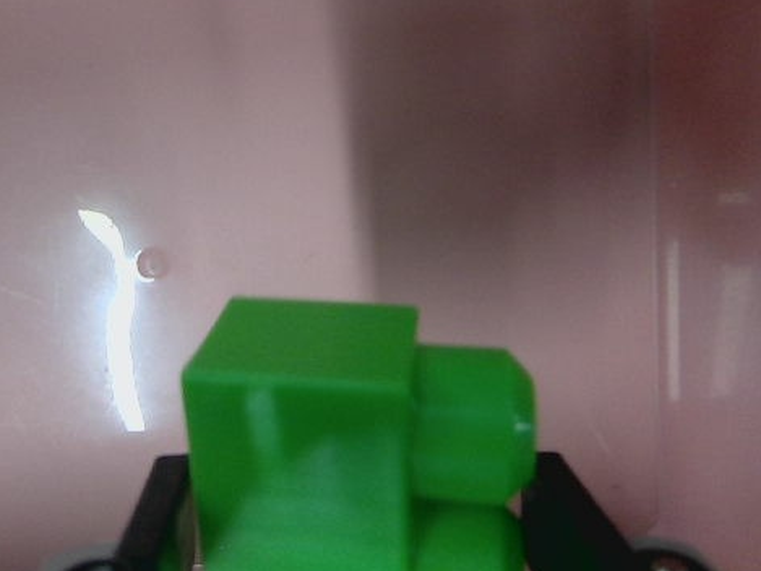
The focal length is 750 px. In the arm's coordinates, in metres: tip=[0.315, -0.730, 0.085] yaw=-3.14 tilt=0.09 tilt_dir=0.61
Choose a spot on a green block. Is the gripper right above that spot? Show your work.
Green block: pixel (338, 430)
Spot straight below the gripper: (355, 487)
Offset right in the picture ≈ -0.003 m
Offset up in the picture ≈ 0.026 m
Picture right, in the arm's axes = (cos(yaw), sin(yaw)) = (cos(-3.14), sin(-3.14)) = (-1.000, -0.002)
Picture up, in the arm's axes = (-sin(yaw), cos(yaw)) = (0.002, -1.000)
Move = offset right × picture right + offset up × picture up = -0.003 × (-1.000, -0.002) + 0.026 × (0.002, -1.000) = (0.003, -0.026) m
Goal = tip + move = (0.315, -0.730) + (0.003, -0.026) = (0.318, -0.756) m
Length of the move = √(0.003² + (-0.026)²) = 0.026 m
Lined up (within 0.02 m)? 0.026 ≥ 0.02, so no
